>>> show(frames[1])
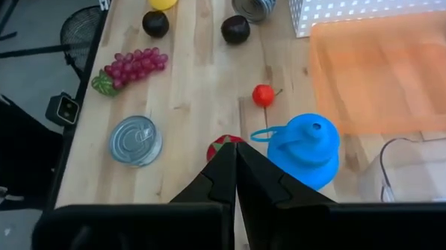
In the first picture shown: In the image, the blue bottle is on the right.
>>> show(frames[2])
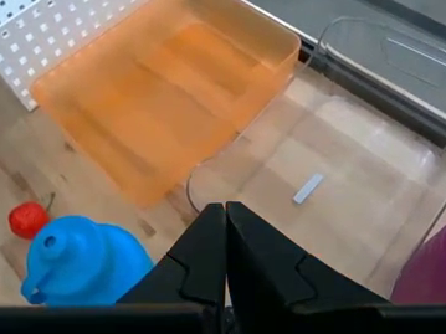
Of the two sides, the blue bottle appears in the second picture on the left.
